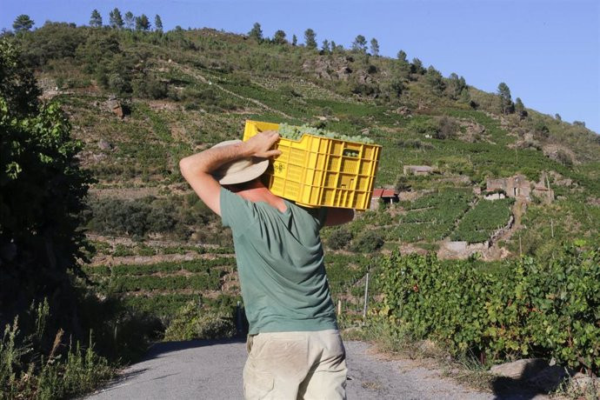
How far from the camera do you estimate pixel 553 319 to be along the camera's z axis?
753 cm

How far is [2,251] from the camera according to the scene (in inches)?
374

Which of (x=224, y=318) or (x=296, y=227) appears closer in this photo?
(x=296, y=227)

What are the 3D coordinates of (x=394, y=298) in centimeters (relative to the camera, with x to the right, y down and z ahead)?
(147, 154, 1109)

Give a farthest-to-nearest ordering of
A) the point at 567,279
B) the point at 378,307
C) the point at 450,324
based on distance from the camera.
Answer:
the point at 378,307, the point at 450,324, the point at 567,279

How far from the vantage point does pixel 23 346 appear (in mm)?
7441

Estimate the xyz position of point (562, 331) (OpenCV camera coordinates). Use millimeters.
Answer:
(2744, 1379, 7445)

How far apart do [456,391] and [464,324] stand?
1.70 metres

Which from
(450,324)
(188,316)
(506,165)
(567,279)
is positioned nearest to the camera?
(567,279)

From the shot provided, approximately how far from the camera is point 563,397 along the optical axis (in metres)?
6.75

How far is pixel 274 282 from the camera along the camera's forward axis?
10.8 feet

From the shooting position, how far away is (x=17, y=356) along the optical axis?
7020mm

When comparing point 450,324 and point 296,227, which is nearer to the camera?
point 296,227

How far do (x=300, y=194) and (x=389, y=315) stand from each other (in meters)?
8.49

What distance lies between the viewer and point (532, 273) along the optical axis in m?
7.93

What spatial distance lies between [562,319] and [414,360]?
231cm

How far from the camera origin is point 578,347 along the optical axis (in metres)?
7.34

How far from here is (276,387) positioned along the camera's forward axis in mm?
3227

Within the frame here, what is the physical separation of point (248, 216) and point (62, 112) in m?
11.3

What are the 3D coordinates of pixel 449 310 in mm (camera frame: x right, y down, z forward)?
(1939, 1430, 9250)

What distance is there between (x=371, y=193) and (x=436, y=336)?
6.62 m

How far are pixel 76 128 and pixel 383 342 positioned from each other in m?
52.4

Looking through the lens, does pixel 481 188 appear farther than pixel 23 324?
Yes
